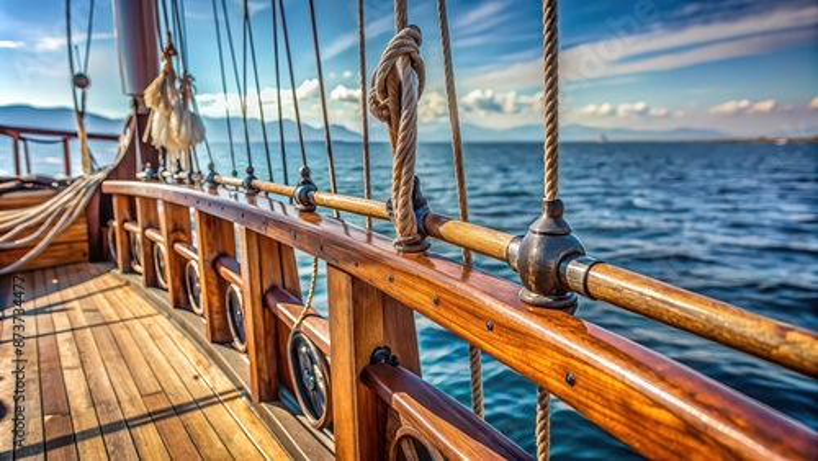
(1) For this image, is the camera closer to the round metal ring at (310, 380) or not, when compared with the rope knot at (393, 74)?
Solution: nope
(2) From this vantage point, how far off is the rope loop at (401, 126) (meters)? Digits only.
Solution: 1.076
(3) What's the camera depth reading for the metal fitting at (545, 259) (meters)? Digits only.
Solution: 0.842
